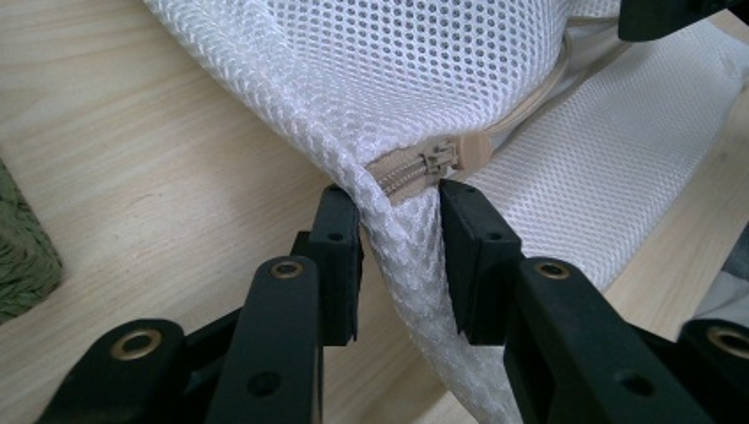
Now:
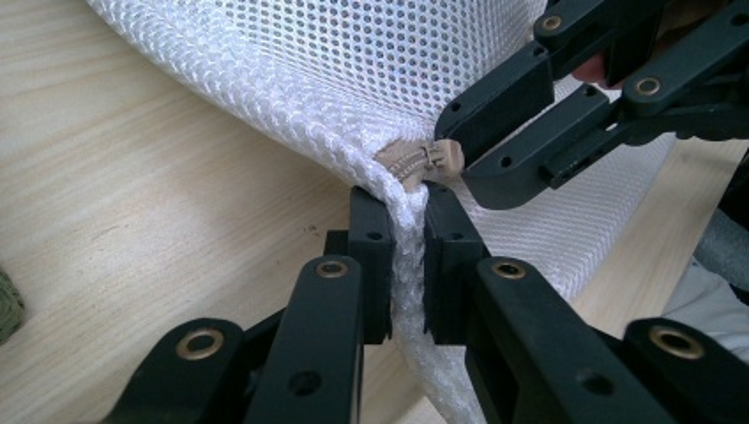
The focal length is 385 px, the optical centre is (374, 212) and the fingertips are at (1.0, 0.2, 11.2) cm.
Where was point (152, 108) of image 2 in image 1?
[188, 80]
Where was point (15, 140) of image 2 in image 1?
[54, 105]
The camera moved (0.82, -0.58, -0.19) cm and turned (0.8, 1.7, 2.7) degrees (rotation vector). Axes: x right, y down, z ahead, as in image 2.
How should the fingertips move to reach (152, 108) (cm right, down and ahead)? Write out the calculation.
Same point in image 1: (188, 80)
Lens distortion: small
With the camera's turn undone = (188, 80) rotated by (-0.8, -1.7, -2.7) degrees = (169, 93)
Parallax in x = 169 - 152 = 17 px
Pixels from centre = 169 - 374 = -205 px
Depth = (focal length * move right - pixels from centre * move ahead) / parallax = (385 * 0.82 - (-205) * (-0.19)) / 17 = (315.7 - 38.95) / 17 = 276.75 / 17 = 16.3 cm
Right of the camera = (x - centre x) * depth / focal length = (152 - 374) * 16.3 / 385 = -9.4 cm
Down from the camera = (y - centre y) * depth / focal length = (108 - 212) * 16.3 / 385 = -4.4 cm
From the fingertips = (right, down, depth) - fingertips = (-9.4, -4.4, 16.3) - (1.0, 0.2, 11.2) = (-10.4, -4.6, 5.1) cm
Between the fingers? no
